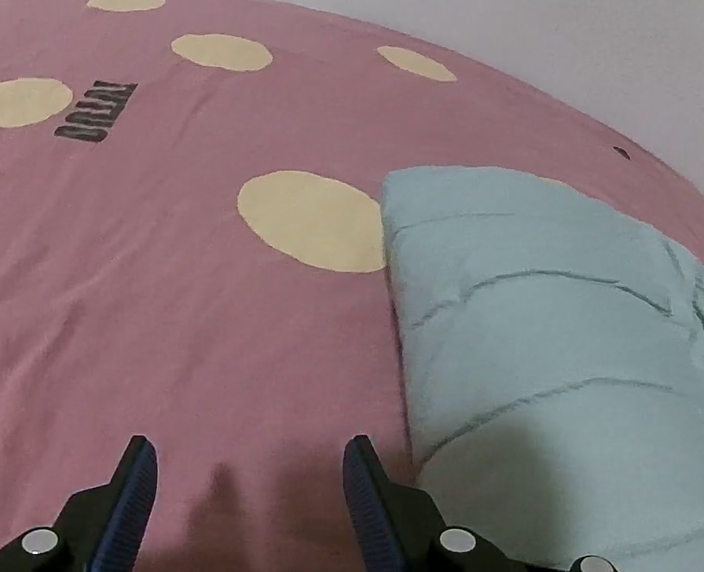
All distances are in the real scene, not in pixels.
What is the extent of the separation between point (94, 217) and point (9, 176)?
0.074 m

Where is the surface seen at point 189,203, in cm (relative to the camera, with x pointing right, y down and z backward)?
(-9.8, -5.2, -28.9)

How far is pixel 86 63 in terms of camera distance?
1.242 ft

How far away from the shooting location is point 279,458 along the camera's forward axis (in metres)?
0.192

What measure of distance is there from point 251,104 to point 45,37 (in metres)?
0.269

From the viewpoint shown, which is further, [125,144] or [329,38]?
[329,38]

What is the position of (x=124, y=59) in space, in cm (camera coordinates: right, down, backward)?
(-20.4, -22.5, -39.8)

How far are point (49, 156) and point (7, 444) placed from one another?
206 millimetres

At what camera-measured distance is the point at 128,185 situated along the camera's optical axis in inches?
10.99

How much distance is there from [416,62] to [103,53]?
1.276 feet

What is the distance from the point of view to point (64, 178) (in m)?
0.261

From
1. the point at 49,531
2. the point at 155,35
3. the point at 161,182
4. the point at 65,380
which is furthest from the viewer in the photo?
the point at 155,35

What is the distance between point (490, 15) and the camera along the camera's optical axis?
0.658 metres

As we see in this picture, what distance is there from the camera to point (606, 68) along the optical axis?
2.275 feet

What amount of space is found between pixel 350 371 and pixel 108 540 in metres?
0.176

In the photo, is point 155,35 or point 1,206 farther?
point 155,35

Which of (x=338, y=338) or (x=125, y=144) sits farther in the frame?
(x=125, y=144)

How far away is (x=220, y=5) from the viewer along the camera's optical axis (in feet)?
1.902

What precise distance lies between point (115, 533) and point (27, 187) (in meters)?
0.255

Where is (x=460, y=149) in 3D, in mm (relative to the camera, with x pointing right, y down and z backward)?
(108, -132, -457)

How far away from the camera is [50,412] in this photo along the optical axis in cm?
16.5

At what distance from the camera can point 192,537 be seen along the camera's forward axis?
0.505ft

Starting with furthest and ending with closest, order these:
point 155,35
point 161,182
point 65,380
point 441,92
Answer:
point 441,92 → point 155,35 → point 161,182 → point 65,380
